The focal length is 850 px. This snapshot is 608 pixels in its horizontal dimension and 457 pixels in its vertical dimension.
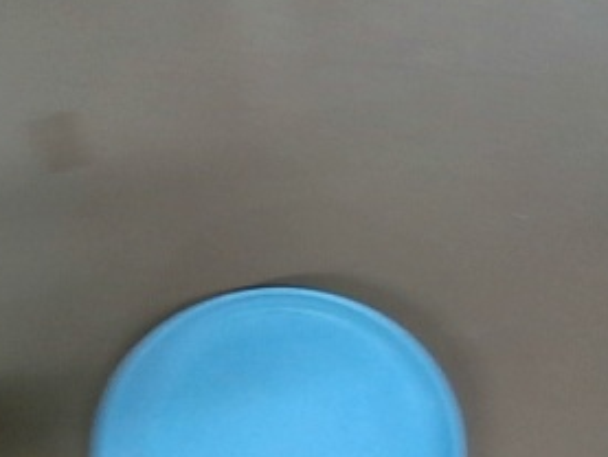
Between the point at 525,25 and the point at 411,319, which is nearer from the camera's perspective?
the point at 525,25

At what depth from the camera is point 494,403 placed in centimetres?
48.2

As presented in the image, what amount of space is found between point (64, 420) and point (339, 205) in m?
0.195

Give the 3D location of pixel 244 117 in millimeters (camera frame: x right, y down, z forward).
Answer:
(-31, -58, 450)

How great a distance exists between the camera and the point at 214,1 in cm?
43.9

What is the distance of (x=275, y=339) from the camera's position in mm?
463

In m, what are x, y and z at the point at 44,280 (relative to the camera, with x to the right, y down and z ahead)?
(-0.139, 0.028, 0.468)

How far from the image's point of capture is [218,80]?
44.7cm

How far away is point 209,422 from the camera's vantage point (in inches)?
18.72

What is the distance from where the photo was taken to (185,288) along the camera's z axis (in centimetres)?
46.8

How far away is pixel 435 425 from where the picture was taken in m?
0.466

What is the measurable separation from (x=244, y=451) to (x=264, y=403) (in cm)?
3.1

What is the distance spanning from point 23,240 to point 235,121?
0.131 meters

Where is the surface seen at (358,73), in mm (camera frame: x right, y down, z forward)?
(29, -81, 446)

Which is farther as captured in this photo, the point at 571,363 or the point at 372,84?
the point at 571,363

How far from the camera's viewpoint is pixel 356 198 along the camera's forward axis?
0.458 m

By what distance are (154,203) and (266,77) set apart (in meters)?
0.089

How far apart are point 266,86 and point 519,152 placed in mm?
140

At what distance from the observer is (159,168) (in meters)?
0.456

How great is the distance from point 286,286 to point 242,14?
0.142 metres
